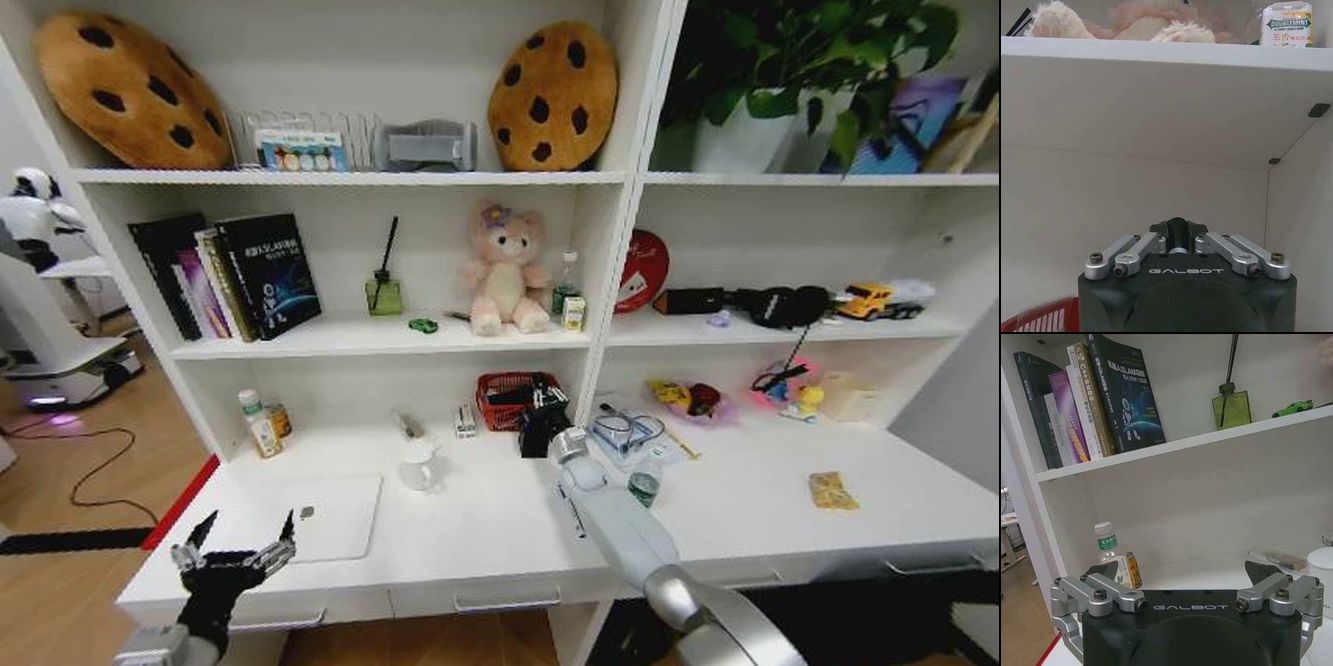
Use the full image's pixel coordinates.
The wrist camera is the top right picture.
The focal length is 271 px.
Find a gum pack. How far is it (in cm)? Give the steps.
Location: (1289, 24)
Edges: (1261, 24), (1311, 24)
Size in the image = 1311 − 1261 = 50 px
Actual size ≈ 4.0 cm
Distance from the camera = focal length × actual size ÷ size in the image = 271 × 4.0 ÷ 50 = 21.7 cm
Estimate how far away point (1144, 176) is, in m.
0.401
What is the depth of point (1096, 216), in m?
0.394
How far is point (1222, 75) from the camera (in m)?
0.190
